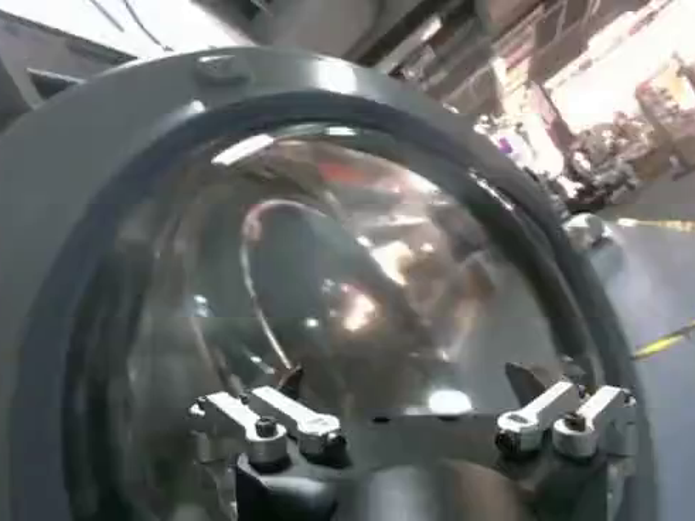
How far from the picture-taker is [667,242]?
2.531 m

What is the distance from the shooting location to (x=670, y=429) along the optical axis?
1029mm

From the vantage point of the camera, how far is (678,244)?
7.711 feet

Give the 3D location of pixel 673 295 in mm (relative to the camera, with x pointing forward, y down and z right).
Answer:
(1761, 139, 1308)

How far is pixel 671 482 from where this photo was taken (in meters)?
0.877

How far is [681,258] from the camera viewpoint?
2.117 m

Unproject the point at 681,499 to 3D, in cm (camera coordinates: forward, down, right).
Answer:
(82.2, 45.3, 63.3)

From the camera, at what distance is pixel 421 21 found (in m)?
5.736

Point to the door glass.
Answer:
[346, 283]

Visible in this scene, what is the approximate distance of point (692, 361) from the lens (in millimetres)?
1226

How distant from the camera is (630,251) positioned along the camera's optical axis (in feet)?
9.742
